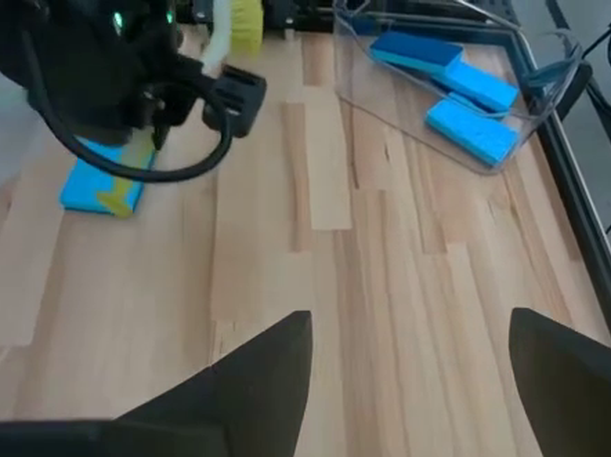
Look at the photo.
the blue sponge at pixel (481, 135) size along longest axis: 10.5 centimetres
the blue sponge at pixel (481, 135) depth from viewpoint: 52.8 centimetres
